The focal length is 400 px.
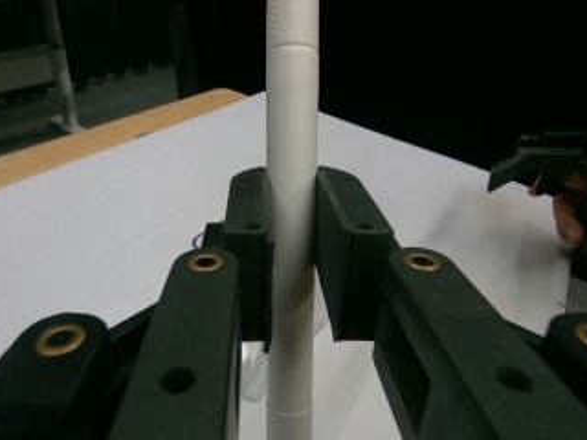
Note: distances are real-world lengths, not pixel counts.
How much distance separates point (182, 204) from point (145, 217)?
4.3 cm

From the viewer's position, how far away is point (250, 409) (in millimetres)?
254

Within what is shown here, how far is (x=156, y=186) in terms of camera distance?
0.441 m

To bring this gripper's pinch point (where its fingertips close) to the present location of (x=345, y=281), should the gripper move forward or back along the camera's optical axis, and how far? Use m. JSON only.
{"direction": "back", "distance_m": 0.023}

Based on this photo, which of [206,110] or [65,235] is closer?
[65,235]

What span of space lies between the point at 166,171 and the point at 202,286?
0.431m

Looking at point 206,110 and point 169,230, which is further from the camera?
point 206,110

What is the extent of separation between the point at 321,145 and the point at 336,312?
520mm

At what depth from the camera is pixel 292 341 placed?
0.110 metres

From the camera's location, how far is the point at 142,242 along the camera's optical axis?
36.4 centimetres

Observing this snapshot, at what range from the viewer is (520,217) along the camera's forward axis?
495 mm

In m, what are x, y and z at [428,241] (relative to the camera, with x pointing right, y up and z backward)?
(0.142, -0.022, -0.433)

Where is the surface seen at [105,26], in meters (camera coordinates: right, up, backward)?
(-1.126, 1.160, -2.294)

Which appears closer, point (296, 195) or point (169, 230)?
point (296, 195)

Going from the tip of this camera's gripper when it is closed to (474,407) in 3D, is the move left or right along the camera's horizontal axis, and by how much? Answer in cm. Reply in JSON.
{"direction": "right", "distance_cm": 2.4}

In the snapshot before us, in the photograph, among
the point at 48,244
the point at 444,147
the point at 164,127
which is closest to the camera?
the point at 48,244

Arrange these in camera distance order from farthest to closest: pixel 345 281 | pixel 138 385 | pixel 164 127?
pixel 164 127
pixel 345 281
pixel 138 385

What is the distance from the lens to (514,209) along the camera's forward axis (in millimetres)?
507

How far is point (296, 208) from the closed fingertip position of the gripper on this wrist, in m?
0.004

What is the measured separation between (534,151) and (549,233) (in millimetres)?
136

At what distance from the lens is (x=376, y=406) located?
0.271 meters

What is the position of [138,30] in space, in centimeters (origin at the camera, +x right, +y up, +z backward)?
(-100.6, 123.1, -250.1)

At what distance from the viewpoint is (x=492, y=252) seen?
0.432 meters

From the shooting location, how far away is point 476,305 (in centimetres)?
6.4

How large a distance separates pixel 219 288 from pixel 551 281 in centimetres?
42.8

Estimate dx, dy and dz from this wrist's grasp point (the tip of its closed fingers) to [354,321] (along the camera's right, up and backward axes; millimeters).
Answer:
(16, -26, 21)

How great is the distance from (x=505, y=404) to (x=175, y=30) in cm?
170.2
